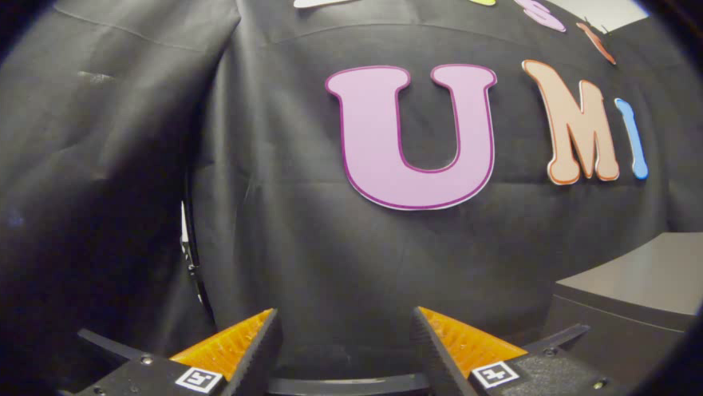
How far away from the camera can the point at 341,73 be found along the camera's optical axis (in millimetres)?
429

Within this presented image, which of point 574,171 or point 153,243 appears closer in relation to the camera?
point 153,243

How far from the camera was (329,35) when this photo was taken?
437 millimetres

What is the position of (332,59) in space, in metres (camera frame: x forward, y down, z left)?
(0.436, -0.306, 0.037)

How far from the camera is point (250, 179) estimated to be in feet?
1.351

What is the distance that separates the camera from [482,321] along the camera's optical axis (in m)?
0.408

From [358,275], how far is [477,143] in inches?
12.93

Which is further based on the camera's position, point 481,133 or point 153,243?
point 481,133

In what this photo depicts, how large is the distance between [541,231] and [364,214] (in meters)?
0.343

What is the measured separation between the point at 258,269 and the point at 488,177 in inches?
16.70

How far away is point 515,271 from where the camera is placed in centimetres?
40.5

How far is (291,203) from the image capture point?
42.9cm

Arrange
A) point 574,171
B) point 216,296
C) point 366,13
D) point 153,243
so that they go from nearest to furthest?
point 153,243
point 216,296
point 574,171
point 366,13

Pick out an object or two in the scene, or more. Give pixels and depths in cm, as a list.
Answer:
- black cloth wall (314, 247): 42.5 cm
- drape (185, 237): 35.7 cm

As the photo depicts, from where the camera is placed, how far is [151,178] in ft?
0.855

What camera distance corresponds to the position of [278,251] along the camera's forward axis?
41.7 cm

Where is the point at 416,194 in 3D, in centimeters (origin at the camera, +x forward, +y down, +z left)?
(41.8, -0.7, -10.6)

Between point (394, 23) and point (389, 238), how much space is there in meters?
0.492
